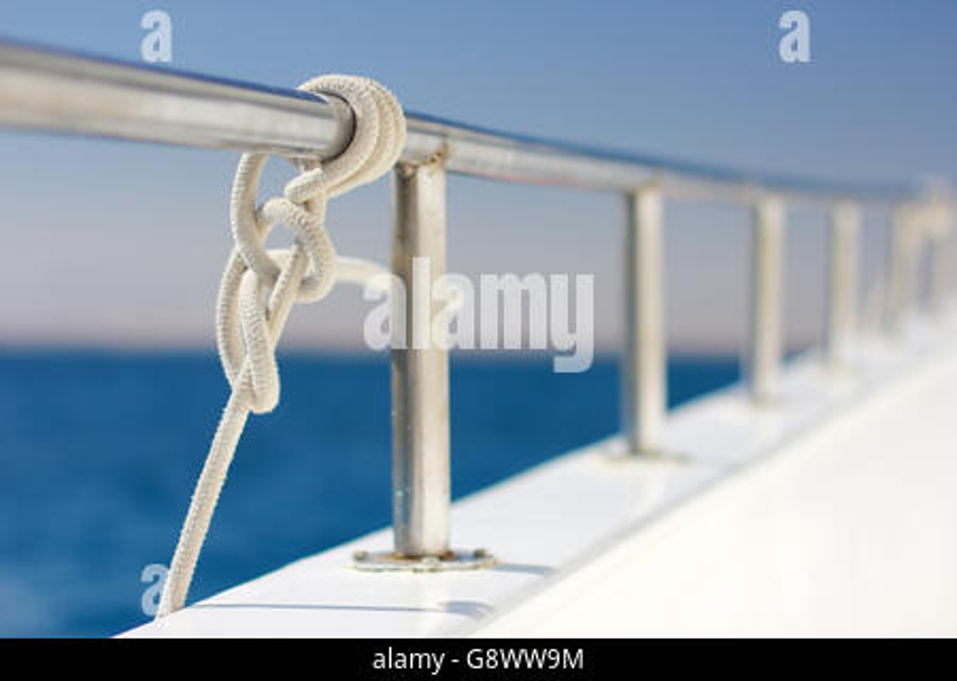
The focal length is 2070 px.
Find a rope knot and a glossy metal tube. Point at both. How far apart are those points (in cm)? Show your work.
Rope knot: at (281, 281), depth: about 87.8 cm
Glossy metal tube: at (422, 369), depth: about 96.0 cm
Offset in the image plane: about 6.9 cm
Depth offset = 96.0 - 87.8 = 8.2 cm
Total distance = sqrt(offset in the image plane^2 + depth offset^2) = sqrt(6.9^2 + 8.2^2) = 10.7 cm
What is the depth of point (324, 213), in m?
0.888
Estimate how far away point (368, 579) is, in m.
0.963
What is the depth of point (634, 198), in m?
1.349
